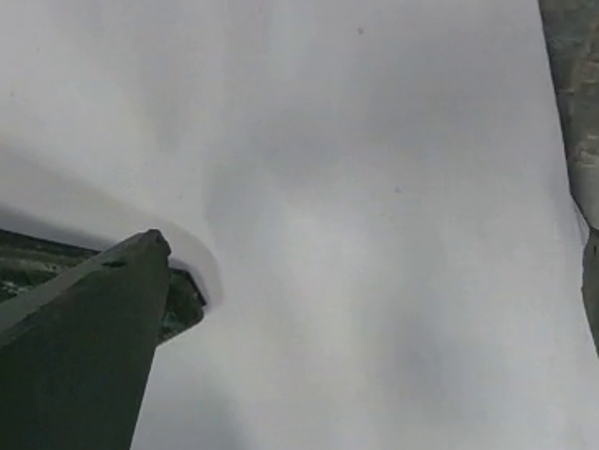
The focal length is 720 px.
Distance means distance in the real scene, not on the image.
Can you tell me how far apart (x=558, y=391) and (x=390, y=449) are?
1.99 inches

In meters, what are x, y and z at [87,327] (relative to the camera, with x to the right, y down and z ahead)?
(-0.032, 0.015, 0.115)

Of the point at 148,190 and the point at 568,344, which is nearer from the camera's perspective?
the point at 568,344

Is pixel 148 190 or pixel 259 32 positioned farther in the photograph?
pixel 148 190

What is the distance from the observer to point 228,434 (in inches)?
8.26

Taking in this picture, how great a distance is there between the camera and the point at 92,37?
0.191 metres

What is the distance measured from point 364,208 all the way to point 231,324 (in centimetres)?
5.1

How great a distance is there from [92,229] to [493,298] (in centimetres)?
10.9

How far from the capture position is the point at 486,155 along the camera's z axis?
6.36 inches

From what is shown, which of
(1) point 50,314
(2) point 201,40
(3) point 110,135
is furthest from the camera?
(3) point 110,135

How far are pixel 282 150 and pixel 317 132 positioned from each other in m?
0.011

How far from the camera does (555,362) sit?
16.8 cm

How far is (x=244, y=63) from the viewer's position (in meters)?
0.174

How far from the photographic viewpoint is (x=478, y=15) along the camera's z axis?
0.152 meters

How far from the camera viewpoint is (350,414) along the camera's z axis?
0.197m

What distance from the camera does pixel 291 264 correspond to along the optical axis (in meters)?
0.188

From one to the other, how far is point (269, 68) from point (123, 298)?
7.0cm

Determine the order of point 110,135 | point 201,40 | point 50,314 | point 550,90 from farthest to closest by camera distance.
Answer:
point 110,135 → point 201,40 → point 550,90 → point 50,314

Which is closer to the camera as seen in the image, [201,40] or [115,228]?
[201,40]

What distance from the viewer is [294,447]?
0.676 ft

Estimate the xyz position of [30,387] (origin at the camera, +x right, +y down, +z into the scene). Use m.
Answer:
(-0.034, 0.021, 0.098)

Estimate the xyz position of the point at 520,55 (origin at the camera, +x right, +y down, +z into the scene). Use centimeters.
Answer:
(4.9, -3.8, 15.3)

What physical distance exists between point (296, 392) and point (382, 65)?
92 mm
